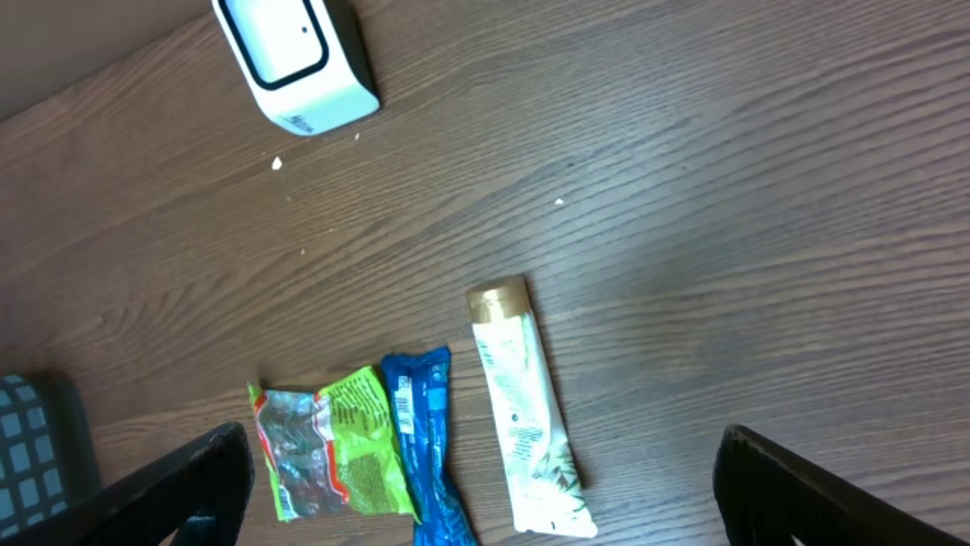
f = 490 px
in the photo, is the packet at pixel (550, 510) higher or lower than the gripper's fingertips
Lower
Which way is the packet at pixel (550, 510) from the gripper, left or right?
Right
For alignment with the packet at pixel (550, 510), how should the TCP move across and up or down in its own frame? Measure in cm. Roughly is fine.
Right 5 cm and down 26 cm
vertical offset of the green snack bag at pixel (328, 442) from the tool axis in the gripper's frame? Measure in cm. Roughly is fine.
Down 27 cm
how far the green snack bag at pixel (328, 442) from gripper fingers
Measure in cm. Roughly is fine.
Approx. 41 cm
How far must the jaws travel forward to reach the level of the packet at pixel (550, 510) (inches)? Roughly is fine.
Approx. 8 in
